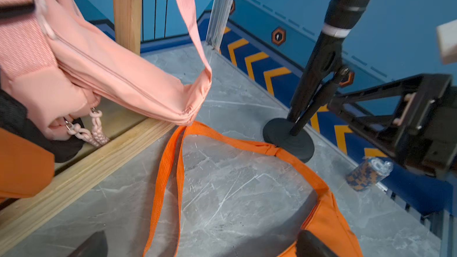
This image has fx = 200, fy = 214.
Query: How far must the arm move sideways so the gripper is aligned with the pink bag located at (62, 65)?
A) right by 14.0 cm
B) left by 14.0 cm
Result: B
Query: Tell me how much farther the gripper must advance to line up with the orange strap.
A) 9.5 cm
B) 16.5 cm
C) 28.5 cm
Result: C
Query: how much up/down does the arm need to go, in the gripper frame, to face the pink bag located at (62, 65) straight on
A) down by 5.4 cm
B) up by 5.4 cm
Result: B
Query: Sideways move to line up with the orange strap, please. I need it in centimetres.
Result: Left by 0.9 cm
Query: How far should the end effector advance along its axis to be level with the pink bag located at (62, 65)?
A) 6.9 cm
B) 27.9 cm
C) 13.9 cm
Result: C
